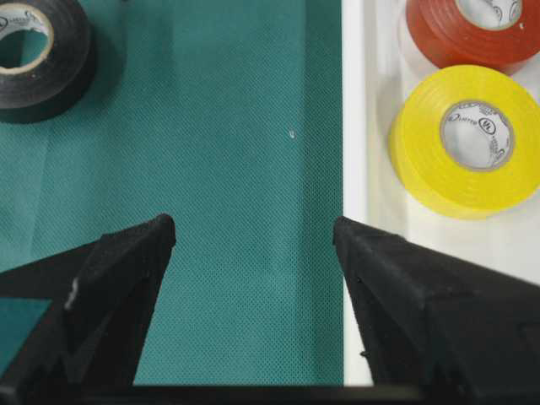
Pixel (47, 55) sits 25 centimeters from the camera.
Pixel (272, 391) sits 8 centimeters from the camera.
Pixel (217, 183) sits 26 centimeters from the camera.
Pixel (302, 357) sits 25 centimeters from the camera.
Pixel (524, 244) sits 27 centimeters from the camera.
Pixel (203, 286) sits 25 centimeters from the camera.
